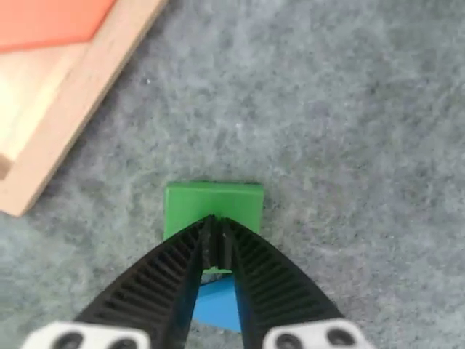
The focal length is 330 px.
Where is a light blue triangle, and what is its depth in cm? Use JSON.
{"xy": [215, 309], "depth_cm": 13.2}
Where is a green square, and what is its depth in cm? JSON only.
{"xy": [191, 201], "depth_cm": 12.0}
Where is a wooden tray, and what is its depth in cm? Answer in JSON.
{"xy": [54, 86], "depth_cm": 10.3}
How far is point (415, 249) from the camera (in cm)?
14.5
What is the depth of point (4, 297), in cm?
12.8
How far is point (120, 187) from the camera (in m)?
0.120
